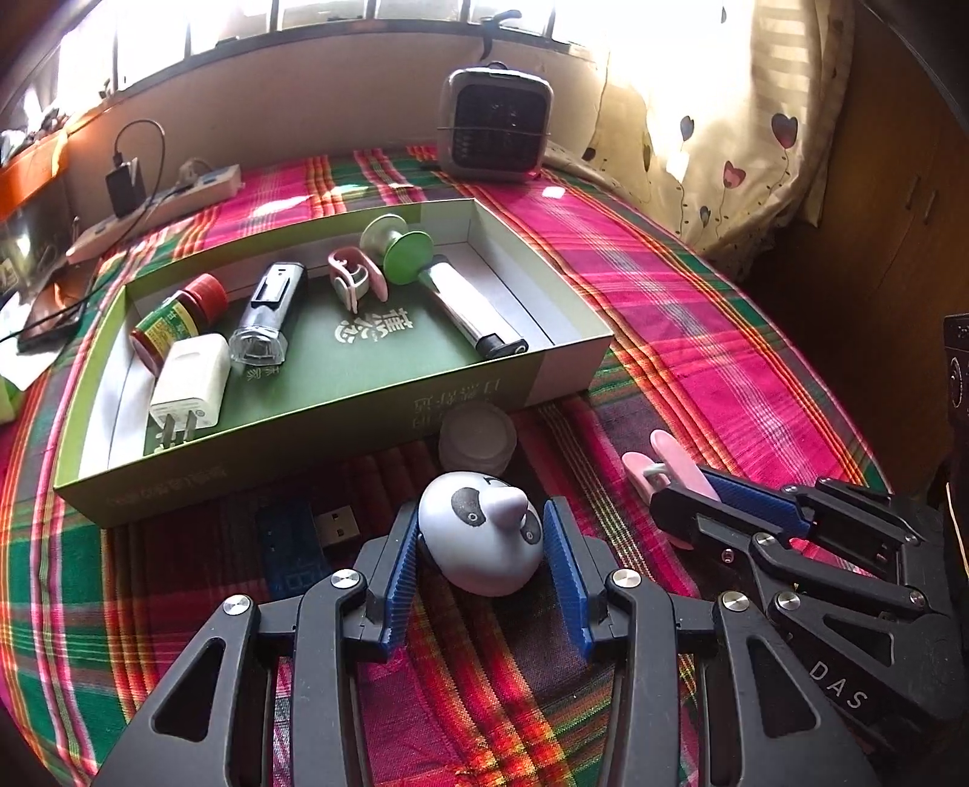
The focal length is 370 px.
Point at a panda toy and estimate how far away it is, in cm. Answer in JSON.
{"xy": [479, 533], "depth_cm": 10.2}
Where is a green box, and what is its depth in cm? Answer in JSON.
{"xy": [340, 417], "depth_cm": 11.3}
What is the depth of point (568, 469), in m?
0.147
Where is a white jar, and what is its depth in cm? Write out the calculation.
Location: (477, 436)
Opposite edges: (439, 433), (516, 441)
Apparent span = √((516 − 439)² + (441 − 433)²) = 77 px
Physical span ≈ 2.8 cm
Distance = focal length × physical span / apparent span = 370 × 2.8 / 77 = 13.5 cm
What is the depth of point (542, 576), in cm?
11.9
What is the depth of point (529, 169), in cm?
34.5
